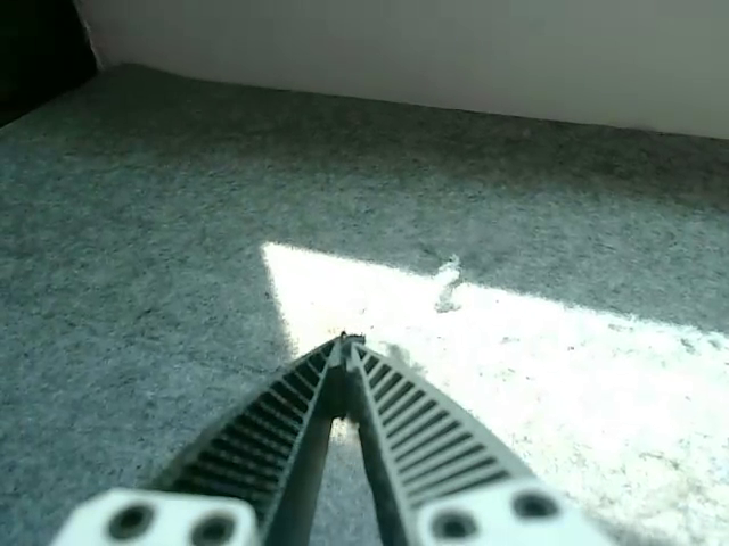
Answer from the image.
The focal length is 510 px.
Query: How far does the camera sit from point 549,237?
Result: approximately 31.8 centimeters
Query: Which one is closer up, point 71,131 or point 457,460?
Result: point 457,460
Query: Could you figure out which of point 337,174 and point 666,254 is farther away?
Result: point 337,174
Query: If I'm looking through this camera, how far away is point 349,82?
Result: approximately 46.9 centimeters
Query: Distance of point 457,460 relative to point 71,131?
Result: approximately 47.7 centimeters
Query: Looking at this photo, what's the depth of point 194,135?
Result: approximately 43.5 centimeters
